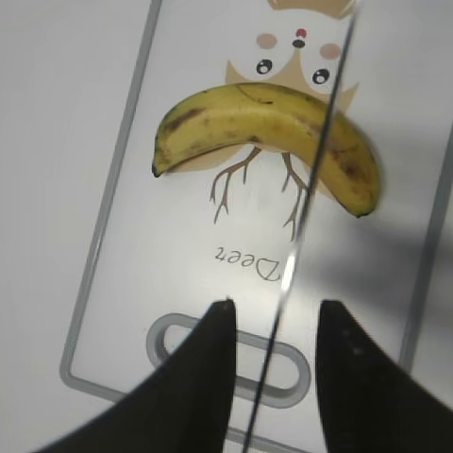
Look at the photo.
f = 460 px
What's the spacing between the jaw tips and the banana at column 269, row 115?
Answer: 0.169 m.
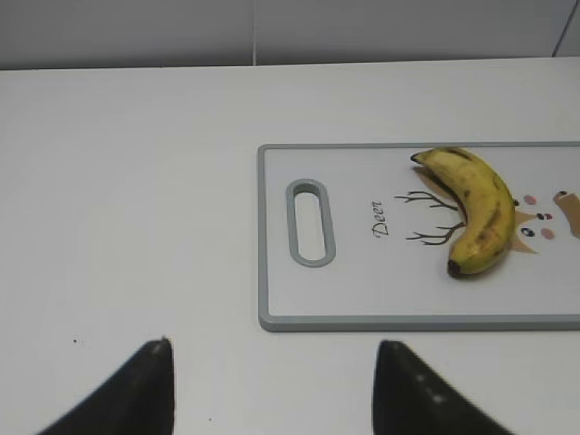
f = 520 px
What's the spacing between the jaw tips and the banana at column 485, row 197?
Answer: 0.380 m.
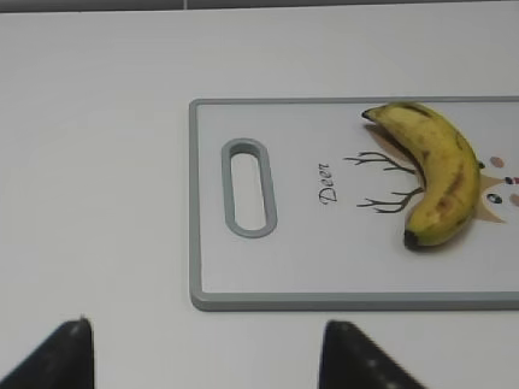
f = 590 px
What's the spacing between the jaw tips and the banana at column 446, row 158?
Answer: 0.381 m.
